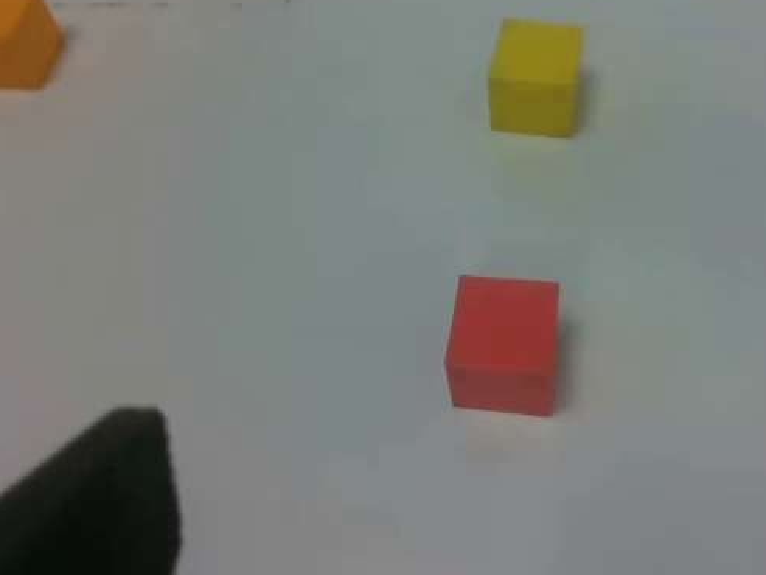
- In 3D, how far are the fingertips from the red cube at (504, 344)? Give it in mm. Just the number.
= 238
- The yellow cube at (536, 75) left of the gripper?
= No
